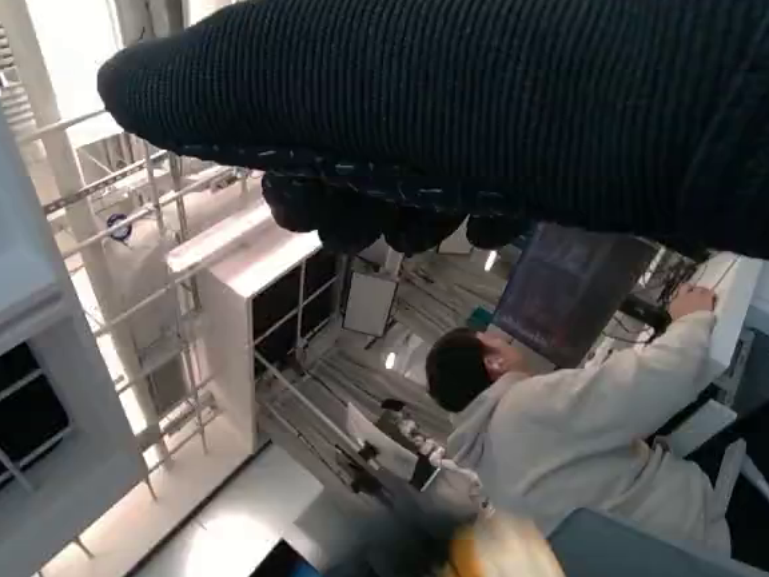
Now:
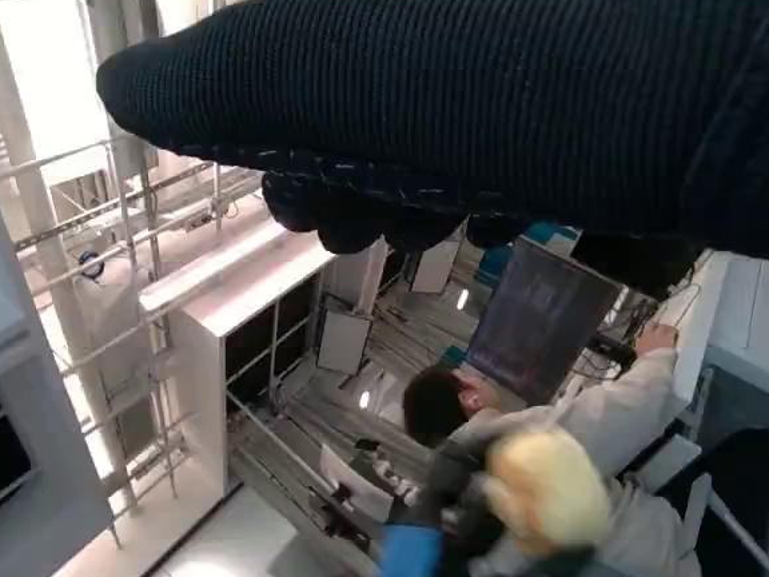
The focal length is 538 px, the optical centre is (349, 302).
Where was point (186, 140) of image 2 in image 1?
on the gripper
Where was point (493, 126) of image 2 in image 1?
on the gripper
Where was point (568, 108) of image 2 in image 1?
on the gripper
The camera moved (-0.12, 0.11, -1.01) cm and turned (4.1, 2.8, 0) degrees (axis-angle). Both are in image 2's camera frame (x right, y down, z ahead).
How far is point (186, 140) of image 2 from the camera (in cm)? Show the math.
In image 1: it moves with the camera, so can't triangulate
Depth by eye ≈ 8.4 cm
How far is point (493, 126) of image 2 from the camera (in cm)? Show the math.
In image 1: it moves with the camera, so can't triangulate
Depth by eye ≈ 6.4 cm
